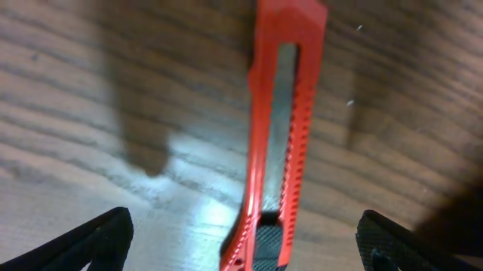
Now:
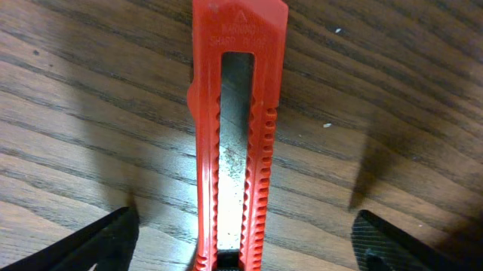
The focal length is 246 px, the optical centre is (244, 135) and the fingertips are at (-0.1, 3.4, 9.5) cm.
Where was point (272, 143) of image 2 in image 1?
[310, 114]
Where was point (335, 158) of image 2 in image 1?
[355, 131]
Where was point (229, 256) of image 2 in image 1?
[269, 215]
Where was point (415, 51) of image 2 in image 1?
[418, 44]
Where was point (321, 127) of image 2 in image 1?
[344, 104]
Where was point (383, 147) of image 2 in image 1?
[394, 121]
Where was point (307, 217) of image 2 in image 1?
[332, 184]
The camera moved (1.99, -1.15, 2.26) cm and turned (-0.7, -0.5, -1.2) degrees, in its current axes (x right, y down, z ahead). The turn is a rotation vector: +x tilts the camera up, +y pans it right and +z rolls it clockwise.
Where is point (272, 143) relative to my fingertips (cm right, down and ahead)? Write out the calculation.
Same point in image 1: (310, 114)
Lens distortion: small
With the camera's turn undone = (310, 114) rotated by (0.7, 0.5, 1.2) degrees = (313, 112)
Disparity in x = 313 - 272 = 41 px
Pixels from centre = 313 - 244 = 69 px
Depth = (focal length · move right - pixels from centre · move ahead) / disparity = (246 · 1.99 - 69 · 2.26) / 41 = (489.54 - 155.94) / 41 = 333.6 / 41 = 8.1 cm
Right of the camera = (x - centre x) · depth / focal length = (272 - 244) · 8.1 / 246 = 0.9 cm
Down from the camera = (y - centre y) · depth / focal length = (143 - 135) · 8.1 / 246 = 0.3 cm
Offset = (right, down, depth) - fingertips = (0.9, 0.3, 8.1) - (-0.1, 3.4, 9.5) = (1.0, -3.1, -1.4) cm
Between the fingers? no
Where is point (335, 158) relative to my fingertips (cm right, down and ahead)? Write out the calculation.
Same point in image 1: (355, 131)
Lens distortion: small
With the camera's turn undone = (355, 131) rotated by (0.7, 0.5, 1.2) degrees = (358, 130)
Disparity in y = 130 - 158 = -28 px
Pixels from centre = 130 - 135 = -5 px
Depth = (focal length · move down - pixels from centre · move ahead) / disparity = (246 · (-1.15) - (-5) · 2.26) / (-28) = (-282.9 - (-11.3)) / (-28) = -271.6 / (-28) = 9.7 cm
Right of the camera = (x - centre x) · depth / focal length = (335 - 244) · 9.7 / 246 = 3.6 cm
Down from the camera = (y - centre y) · depth / focal length = (158 - 135) · 9.7 / 246 = 0.9 cm
Offset = (right, down, depth) - fingertips = (3.6, 0.9, 9.7) - (-0.1, 3.4, 9.5) = (3.7, -2.5, 0.2) cm
Between the fingers? no
